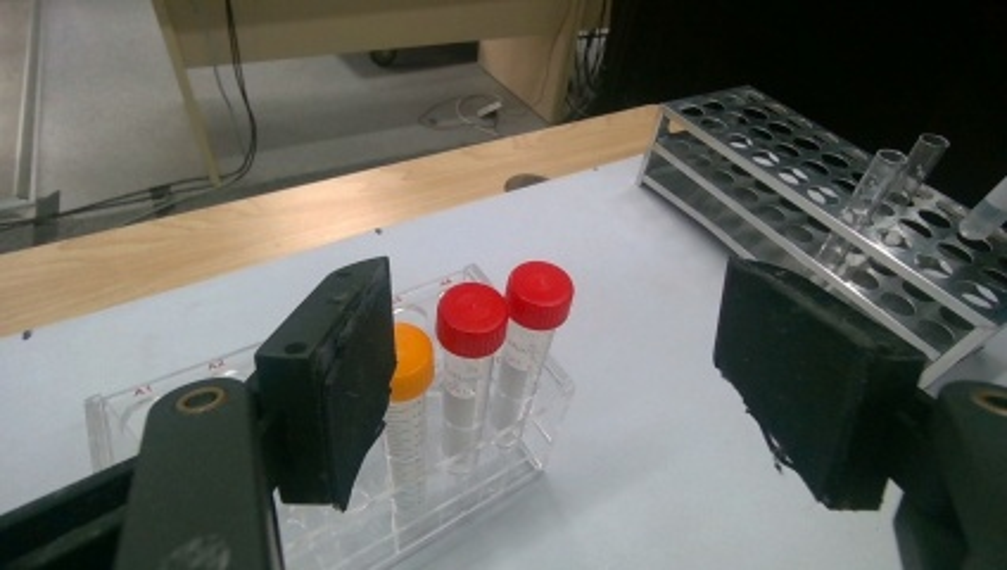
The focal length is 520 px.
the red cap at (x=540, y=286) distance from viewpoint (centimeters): 16
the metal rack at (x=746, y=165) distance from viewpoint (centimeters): 34
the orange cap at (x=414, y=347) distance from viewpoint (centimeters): 14
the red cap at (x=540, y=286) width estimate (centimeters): 2
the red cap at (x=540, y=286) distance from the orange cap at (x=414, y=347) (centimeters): 4
